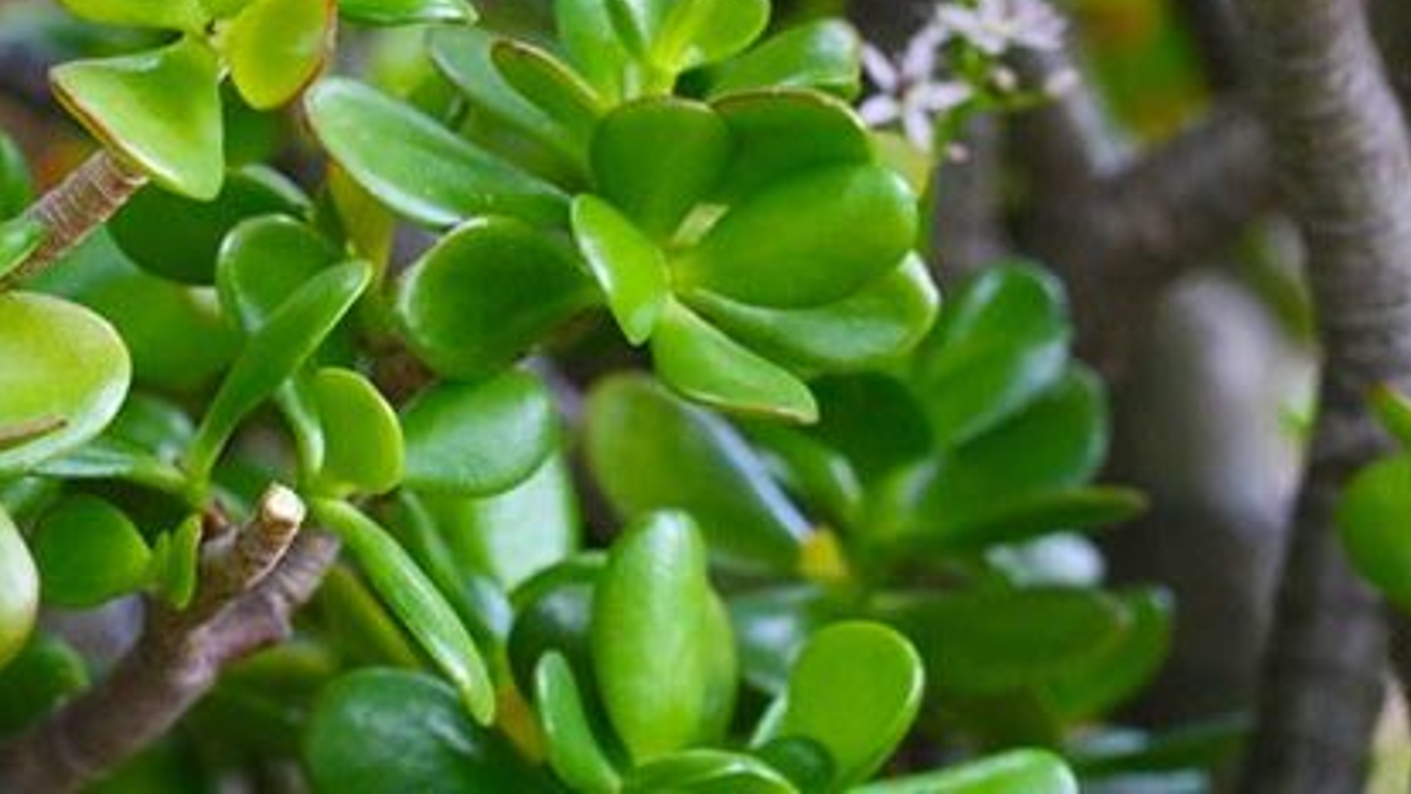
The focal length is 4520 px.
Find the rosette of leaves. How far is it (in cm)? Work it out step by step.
Location: (645, 192)
Edge pixels: (311, 117), (911, 247)
Apparent size = sqrt((911 - 311)^2 + (247 - 117)^2) = 614 px
Physical size ≈ 9.3 cm
Depth = focal length * physical size / apparent size = 4520 * 9.3 / 614 = 68.5 cm
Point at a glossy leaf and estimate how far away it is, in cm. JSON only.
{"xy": [15, 383], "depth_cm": 62.9}
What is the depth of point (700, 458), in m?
0.836
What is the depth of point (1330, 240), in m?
0.815
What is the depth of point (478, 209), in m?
0.682
